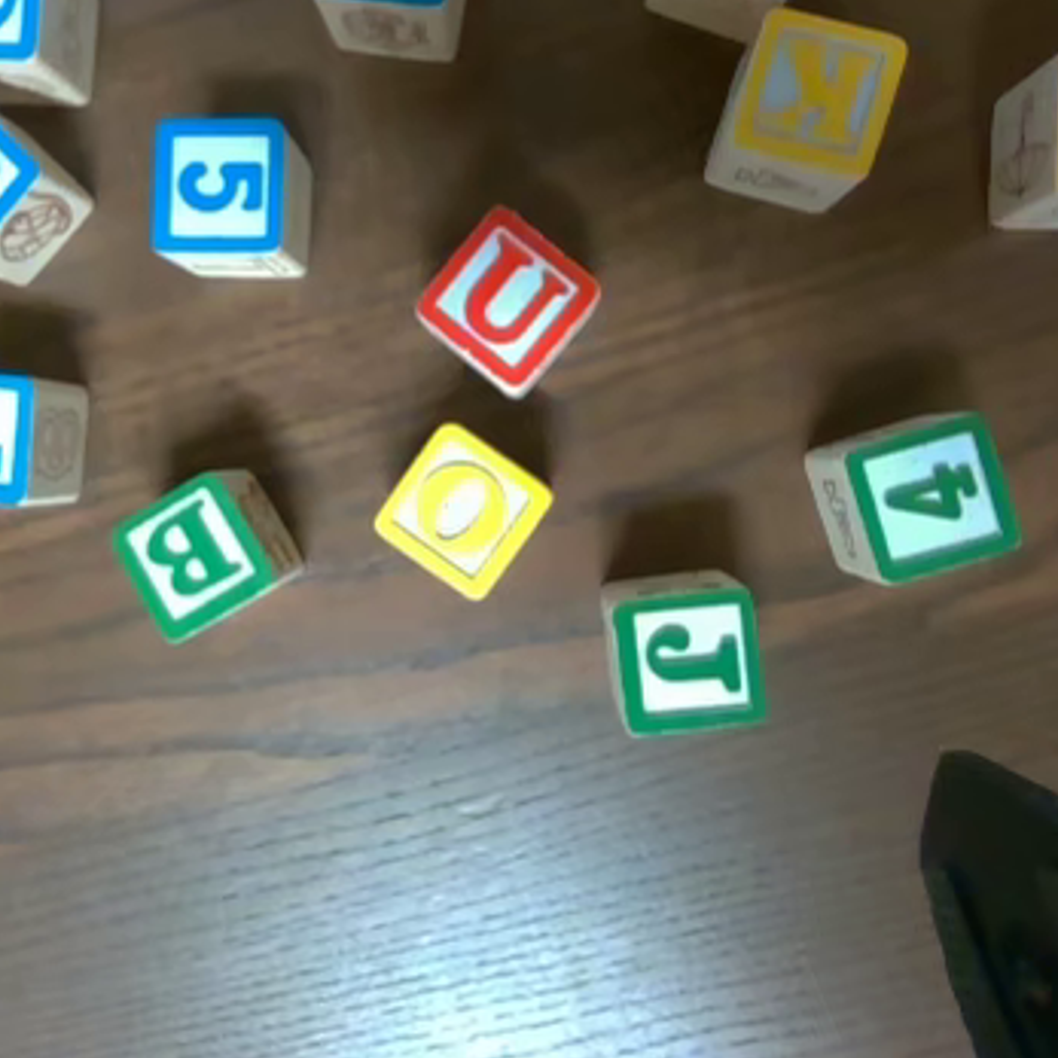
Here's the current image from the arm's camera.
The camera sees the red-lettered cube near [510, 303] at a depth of 22 centimeters.
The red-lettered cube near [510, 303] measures 3 centimeters across.
